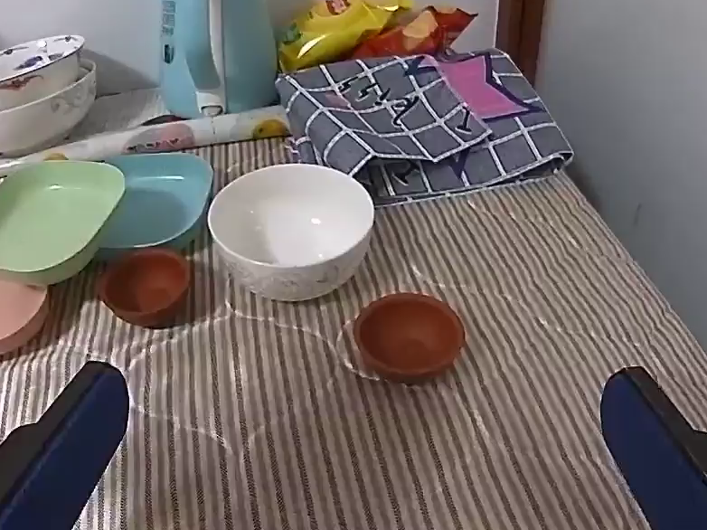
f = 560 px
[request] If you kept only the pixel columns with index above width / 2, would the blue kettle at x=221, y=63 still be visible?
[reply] No
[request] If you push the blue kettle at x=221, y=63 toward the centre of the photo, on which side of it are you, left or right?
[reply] Left
